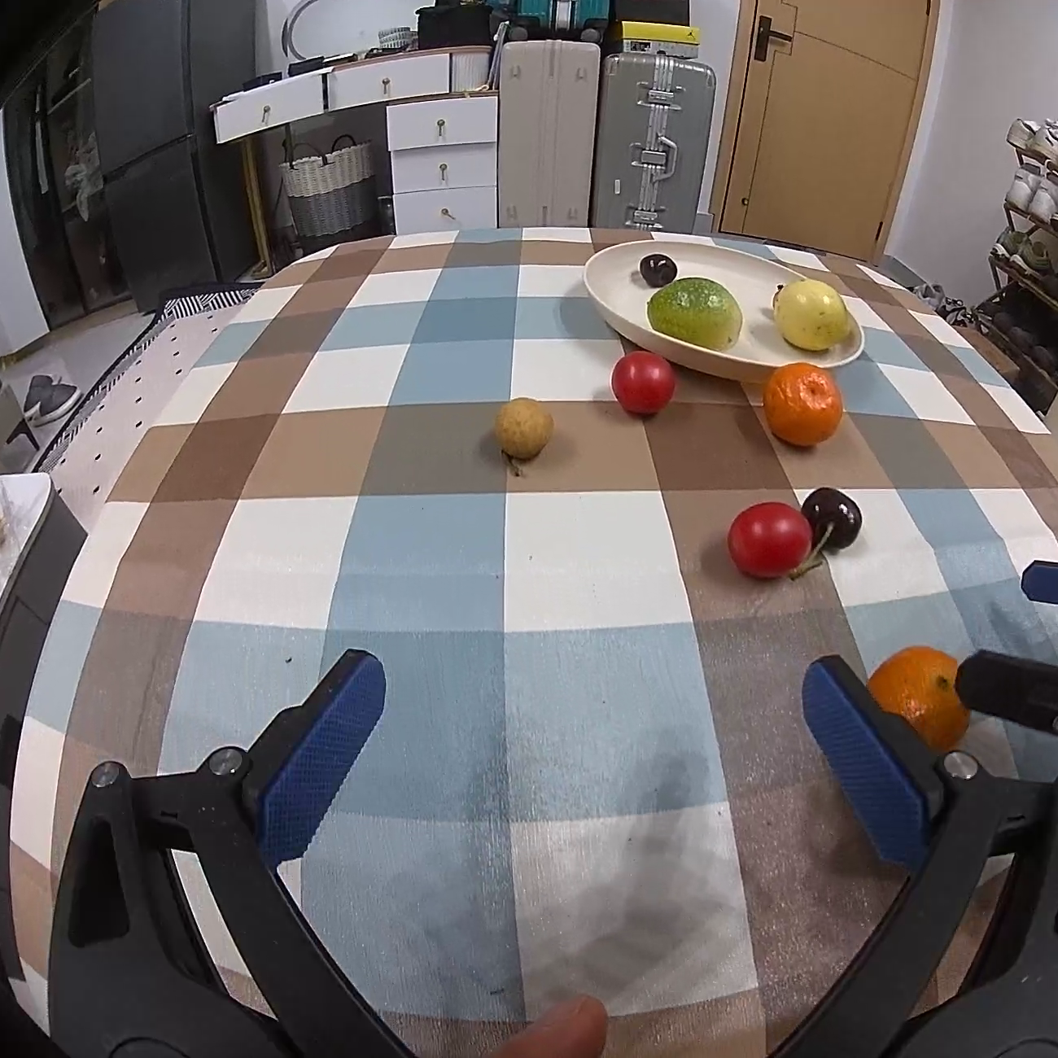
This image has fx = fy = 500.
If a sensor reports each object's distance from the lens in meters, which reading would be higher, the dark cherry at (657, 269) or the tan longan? the dark cherry
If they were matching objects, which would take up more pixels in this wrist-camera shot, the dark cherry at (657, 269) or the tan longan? the tan longan
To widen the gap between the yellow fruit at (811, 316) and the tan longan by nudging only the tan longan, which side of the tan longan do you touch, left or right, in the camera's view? right
